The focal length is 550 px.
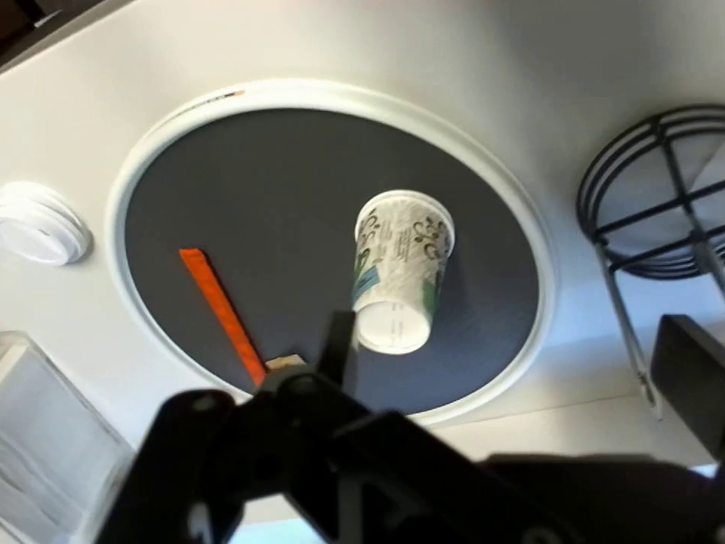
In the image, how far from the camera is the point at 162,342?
2.163 ft

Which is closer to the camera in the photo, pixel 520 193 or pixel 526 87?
pixel 526 87

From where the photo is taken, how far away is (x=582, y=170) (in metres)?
0.461

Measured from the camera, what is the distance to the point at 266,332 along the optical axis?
0.633 metres

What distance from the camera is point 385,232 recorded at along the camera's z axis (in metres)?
0.454

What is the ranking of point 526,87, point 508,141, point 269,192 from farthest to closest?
point 269,192, point 508,141, point 526,87

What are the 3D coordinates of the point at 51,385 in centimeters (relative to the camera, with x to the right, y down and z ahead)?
(-41.3, 15.2, 77.2)

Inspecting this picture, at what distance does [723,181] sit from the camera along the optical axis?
0.423 m

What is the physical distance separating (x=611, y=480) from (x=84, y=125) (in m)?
0.538

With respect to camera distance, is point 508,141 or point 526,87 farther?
point 508,141

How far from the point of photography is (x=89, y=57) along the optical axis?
46.8 centimetres

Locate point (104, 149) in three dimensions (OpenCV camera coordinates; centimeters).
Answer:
(-23.5, -11.2, 52.6)

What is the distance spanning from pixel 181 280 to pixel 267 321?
9.9cm

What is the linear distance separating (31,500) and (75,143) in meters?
0.479

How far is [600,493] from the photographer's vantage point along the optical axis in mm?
85

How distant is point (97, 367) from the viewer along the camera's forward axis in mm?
761

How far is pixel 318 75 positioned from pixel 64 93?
225 millimetres

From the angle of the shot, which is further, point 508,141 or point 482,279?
point 482,279

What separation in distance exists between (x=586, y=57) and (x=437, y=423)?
19.30 inches

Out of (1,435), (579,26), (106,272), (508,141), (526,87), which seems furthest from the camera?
(1,435)

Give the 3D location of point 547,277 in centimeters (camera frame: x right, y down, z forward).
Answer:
(17.5, 0.5, 51.0)

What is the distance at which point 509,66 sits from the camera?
416mm

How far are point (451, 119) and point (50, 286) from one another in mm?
501
